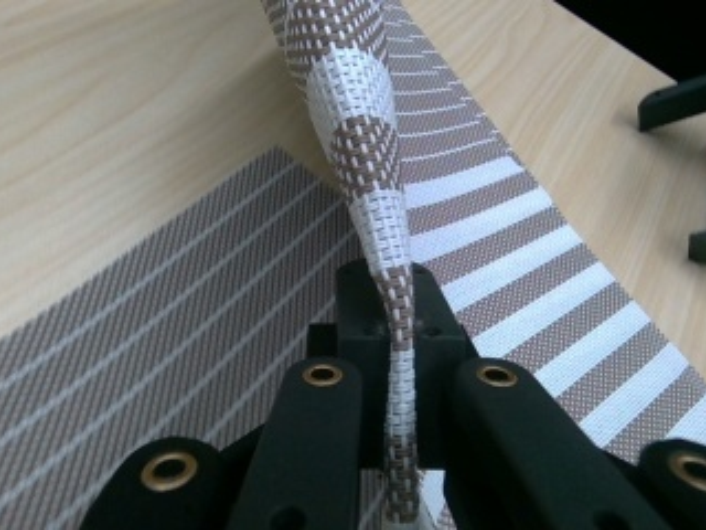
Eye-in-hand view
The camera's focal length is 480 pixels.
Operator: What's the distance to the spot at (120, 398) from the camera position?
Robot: approx. 138 mm
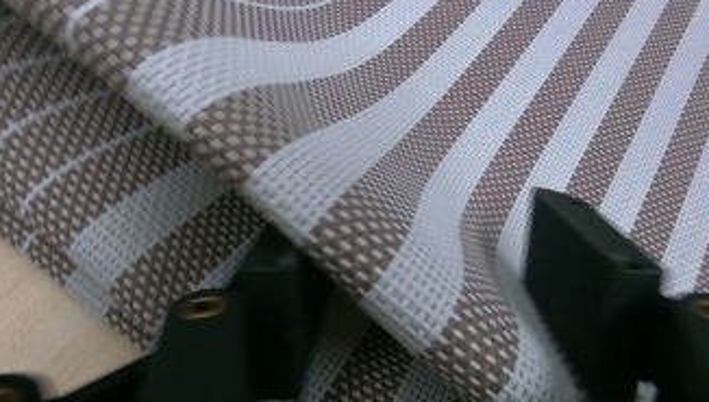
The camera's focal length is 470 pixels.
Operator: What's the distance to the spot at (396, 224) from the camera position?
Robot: approx. 74 mm
